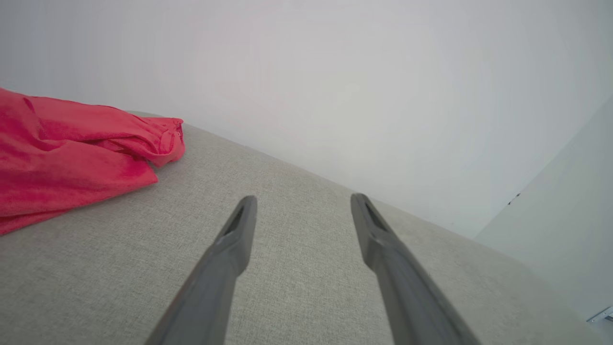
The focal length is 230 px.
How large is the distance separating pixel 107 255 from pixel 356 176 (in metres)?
0.595

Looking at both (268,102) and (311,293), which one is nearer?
(311,293)

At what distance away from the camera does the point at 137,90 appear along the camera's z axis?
0.589 m

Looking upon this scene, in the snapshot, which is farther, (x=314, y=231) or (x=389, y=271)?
(x=314, y=231)

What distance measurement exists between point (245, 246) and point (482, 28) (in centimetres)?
71.7

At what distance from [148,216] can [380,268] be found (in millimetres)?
258

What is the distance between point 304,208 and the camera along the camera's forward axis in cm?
36.4

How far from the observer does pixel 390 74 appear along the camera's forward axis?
56.5cm

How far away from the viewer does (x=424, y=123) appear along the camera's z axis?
62.1cm

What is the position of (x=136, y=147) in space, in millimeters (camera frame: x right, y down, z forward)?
(-188, -39, 254)

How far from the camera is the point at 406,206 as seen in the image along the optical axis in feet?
2.429

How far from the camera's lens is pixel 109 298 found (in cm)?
17.6

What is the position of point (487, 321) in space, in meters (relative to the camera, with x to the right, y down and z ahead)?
(0.253, 0.195, 0.315)

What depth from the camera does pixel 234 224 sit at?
9.0 centimetres

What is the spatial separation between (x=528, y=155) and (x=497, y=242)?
0.401 m

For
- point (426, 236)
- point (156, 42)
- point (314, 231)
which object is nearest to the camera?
point (314, 231)

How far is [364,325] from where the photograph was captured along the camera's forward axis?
0.241 meters

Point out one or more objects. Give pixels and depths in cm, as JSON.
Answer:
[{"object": "garment", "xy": [71, 153], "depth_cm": 19.4}]
